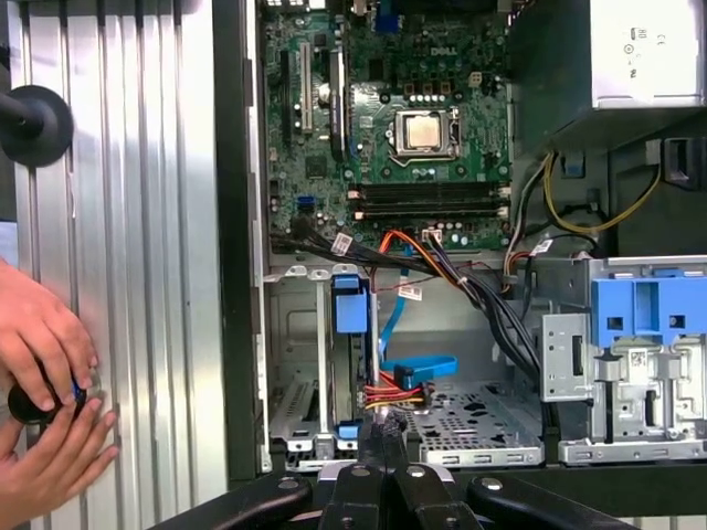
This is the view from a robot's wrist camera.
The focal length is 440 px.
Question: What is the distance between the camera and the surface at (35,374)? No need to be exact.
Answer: The surface at (35,374) lies at roughly 40 cm from the camera.

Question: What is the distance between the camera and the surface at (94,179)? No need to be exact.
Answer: The surface at (94,179) lies at roughly 46 cm from the camera.

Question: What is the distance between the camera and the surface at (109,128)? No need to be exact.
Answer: The surface at (109,128) lies at roughly 46 cm from the camera.

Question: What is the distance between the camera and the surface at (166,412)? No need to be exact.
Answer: The surface at (166,412) lies at roughly 47 cm from the camera.

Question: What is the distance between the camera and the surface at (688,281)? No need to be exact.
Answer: The surface at (688,281) lies at roughly 29 cm from the camera.

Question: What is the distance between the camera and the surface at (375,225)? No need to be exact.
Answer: The surface at (375,225) lies at roughly 43 cm from the camera.

